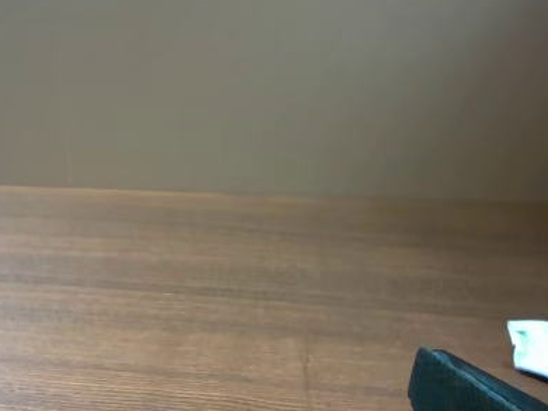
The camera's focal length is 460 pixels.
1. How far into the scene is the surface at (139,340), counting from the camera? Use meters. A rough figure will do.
Relative to the camera, the surface at (139,340) sits at a depth of 0.36 meters.
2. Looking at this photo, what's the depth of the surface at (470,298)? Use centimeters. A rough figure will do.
The z-distance from the camera to the surface at (470,298) is 45 centimeters.
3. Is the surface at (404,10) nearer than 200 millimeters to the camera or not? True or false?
false
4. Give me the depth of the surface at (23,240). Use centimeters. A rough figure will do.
From the lens, the surface at (23,240) is about 47 centimeters away.
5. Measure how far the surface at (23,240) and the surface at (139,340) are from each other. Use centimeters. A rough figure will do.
Measured point to point, the surface at (23,240) and the surface at (139,340) are 22 centimeters apart.
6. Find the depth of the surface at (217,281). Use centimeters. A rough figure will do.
Along the camera's viewing axis, the surface at (217,281) is 44 centimeters out.
